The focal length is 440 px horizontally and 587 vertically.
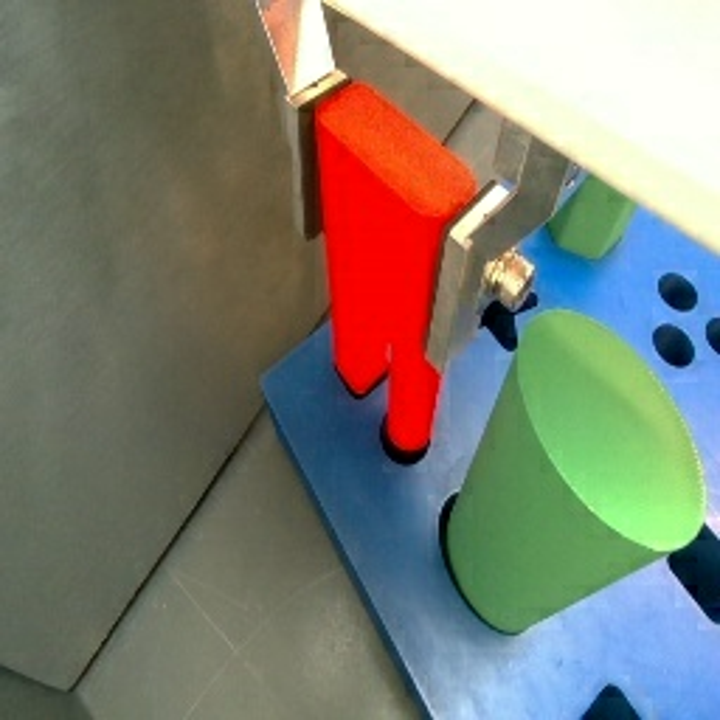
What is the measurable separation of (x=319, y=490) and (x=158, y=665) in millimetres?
105

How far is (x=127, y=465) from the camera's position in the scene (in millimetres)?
213

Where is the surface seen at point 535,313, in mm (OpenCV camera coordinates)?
(90, -18, 215)

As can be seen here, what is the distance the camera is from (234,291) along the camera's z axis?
0.794 feet

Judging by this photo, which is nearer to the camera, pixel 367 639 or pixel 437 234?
pixel 437 234

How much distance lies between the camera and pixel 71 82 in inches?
7.72

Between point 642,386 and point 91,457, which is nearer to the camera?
point 642,386

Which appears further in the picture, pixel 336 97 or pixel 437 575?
pixel 437 575

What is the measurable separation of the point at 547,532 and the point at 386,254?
2.82 inches

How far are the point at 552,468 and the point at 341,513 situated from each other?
11.2 centimetres

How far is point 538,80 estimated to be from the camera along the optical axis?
0.223 feet

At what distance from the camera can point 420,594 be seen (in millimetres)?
171

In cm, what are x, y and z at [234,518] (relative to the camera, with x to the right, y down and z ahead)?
(-6.3, 6.3, 23.5)

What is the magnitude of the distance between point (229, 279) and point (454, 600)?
16.4 cm

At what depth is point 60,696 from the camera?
0.198 meters

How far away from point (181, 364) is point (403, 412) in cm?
12.2

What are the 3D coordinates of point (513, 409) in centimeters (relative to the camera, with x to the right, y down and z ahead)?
(3.6, 0.8, 9.7)

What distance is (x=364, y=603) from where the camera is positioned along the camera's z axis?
0.658 ft

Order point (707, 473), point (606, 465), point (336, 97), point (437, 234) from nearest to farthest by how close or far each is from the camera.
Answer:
point (606, 465) → point (437, 234) → point (336, 97) → point (707, 473)

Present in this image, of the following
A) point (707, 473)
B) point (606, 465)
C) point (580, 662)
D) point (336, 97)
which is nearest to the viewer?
point (606, 465)

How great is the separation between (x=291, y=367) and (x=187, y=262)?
69 millimetres

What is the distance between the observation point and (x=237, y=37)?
0.787 ft

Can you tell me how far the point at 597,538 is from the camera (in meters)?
0.085
